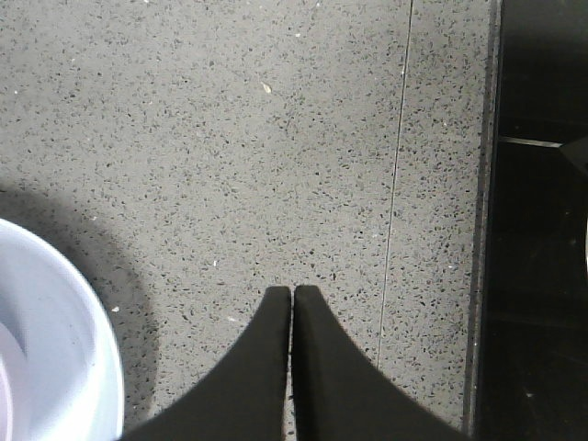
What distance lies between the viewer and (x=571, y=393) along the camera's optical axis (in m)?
0.275

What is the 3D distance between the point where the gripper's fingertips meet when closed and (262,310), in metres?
0.022

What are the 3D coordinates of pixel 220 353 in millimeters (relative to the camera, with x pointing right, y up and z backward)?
(-46, -90, -282)

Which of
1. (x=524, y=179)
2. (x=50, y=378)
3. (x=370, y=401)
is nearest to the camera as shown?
(x=370, y=401)

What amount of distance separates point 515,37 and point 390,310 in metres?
0.203

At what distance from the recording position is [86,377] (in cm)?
27.2

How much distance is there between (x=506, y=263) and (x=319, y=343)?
238 millimetres

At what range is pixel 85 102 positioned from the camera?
0.997 feet

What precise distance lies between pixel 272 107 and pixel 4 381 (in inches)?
8.51

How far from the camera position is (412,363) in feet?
0.926

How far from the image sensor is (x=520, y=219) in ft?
0.953

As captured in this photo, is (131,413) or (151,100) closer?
(131,413)

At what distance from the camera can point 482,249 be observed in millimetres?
292

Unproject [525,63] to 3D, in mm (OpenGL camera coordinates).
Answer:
(154, 96, -305)

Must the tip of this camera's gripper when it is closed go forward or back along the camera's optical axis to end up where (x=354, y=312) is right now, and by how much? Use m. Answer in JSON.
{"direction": "forward", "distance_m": 0.166}

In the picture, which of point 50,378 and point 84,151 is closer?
point 50,378

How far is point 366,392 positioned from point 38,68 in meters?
0.324

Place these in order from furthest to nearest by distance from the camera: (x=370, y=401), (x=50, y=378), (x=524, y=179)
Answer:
(x=524, y=179)
(x=50, y=378)
(x=370, y=401)

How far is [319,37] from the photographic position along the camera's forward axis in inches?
12.27

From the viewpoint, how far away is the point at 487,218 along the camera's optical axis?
293 millimetres

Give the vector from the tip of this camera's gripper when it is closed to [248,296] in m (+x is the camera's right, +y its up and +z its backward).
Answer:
(-0.029, -0.026, -0.166)

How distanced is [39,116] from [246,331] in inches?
10.97

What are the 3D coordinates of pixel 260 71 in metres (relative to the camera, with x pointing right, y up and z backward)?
(-0.023, 0.093, -0.308)

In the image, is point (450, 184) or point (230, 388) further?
point (450, 184)

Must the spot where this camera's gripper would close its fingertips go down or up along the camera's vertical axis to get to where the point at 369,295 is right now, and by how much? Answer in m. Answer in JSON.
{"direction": "down", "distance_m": 0.026}

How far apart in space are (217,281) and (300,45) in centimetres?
16.8

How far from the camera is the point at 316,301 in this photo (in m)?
0.105
